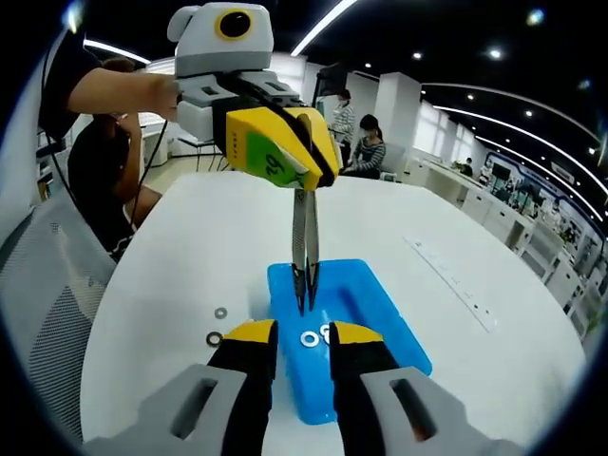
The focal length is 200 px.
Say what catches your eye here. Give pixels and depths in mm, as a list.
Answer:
- tweezers [303, 237]: 103 mm

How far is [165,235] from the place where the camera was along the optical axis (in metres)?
0.30

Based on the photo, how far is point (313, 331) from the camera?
20.4 cm

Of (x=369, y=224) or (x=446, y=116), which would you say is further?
(x=446, y=116)

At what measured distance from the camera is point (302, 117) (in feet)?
0.27

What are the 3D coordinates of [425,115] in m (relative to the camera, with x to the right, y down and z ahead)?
(3.158, -3.063, 3.929)

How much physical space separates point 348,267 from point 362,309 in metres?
0.06

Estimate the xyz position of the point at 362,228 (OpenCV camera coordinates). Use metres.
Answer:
(0.128, -0.007, 0.437)

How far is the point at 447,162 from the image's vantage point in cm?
433.9

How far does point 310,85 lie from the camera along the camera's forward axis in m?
3.54

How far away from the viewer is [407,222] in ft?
1.66

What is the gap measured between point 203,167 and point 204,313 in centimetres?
349.8

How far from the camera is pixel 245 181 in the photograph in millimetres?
586

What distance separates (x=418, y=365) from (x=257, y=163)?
202 mm

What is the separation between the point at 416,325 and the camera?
22.2 cm

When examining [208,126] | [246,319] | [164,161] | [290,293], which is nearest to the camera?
[208,126]

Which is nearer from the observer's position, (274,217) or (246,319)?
(246,319)

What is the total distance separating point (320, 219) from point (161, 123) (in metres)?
4.67
